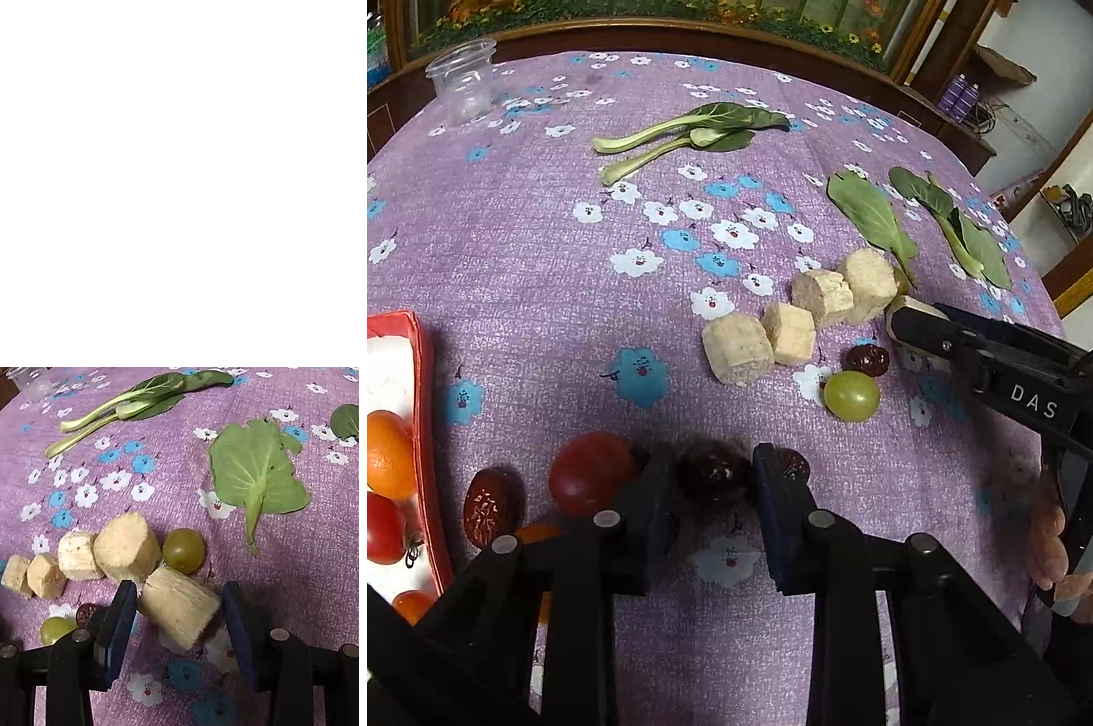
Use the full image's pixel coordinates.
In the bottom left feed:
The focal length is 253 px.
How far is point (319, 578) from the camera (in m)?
0.13
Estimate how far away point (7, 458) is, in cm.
27.7
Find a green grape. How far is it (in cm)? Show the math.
Location: (183, 549)
Edge pixels: (165, 540), (205, 560)
Size in pixels = √((205 - 165)² + (560 - 540)²) = 45 px
Actual size ≈ 2.5 cm
Depth = focal length · actual size / size in pixels = 253 · 2.5 / 45 = 14.1 cm
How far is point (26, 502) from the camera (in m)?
0.21
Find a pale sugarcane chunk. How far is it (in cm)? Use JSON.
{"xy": [180, 611], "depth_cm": 10.9}
